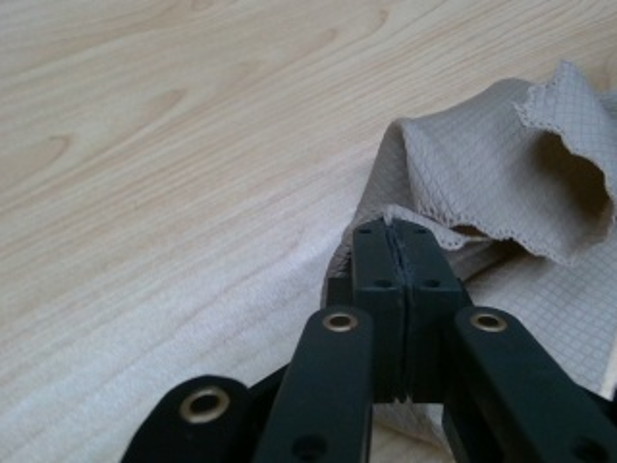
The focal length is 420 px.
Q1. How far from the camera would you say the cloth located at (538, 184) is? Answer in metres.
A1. The depth is 0.119 m.

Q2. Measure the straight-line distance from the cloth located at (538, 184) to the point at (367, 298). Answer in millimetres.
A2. approx 76 mm

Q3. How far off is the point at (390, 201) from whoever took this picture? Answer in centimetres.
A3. 12.4 cm.

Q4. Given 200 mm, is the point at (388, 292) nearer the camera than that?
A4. Yes

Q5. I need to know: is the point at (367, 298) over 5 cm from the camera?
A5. Yes

